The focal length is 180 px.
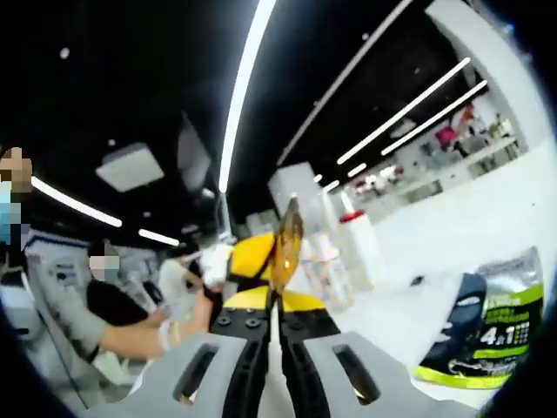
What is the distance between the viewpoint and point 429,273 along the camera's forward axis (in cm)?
18.7

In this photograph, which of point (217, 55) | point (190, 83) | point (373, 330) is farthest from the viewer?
point (190, 83)

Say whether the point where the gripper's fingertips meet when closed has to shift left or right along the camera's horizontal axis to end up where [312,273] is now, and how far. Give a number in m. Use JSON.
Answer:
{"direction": "right", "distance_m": 0.048}

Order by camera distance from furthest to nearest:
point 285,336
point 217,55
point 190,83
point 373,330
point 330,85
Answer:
point 330,85
point 190,83
point 217,55
point 373,330
point 285,336

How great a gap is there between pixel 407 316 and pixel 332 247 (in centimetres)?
14.0

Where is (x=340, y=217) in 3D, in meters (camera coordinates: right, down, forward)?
(0.102, 0.014, 0.282)

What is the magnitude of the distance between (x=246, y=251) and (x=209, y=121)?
2650mm

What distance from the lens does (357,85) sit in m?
2.548

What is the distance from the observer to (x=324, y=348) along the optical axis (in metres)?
0.048

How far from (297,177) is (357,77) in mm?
2665

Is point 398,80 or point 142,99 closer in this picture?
point 142,99

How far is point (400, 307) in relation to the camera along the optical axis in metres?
0.161

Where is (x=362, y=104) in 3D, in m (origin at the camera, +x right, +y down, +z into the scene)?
(1.779, -2.159, 3.081)

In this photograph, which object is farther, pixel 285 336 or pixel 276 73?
pixel 276 73

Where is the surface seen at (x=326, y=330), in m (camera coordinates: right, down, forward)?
(0.020, 0.049, 0.061)

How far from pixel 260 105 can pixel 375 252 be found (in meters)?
2.930

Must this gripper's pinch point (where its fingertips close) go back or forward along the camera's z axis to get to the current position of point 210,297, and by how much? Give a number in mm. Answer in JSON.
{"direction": "forward", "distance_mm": 84}

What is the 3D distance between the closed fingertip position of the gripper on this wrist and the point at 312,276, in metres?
0.174

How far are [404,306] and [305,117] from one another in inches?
137.77

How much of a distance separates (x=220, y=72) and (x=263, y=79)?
2.284 ft

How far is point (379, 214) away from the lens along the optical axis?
8.124ft

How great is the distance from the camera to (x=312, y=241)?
0.259 meters

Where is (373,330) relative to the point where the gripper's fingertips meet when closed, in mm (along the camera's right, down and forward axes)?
(95, 78, 21)

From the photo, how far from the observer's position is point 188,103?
1.853m

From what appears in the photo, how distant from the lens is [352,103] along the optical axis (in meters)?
3.035

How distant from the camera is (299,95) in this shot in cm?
258.7
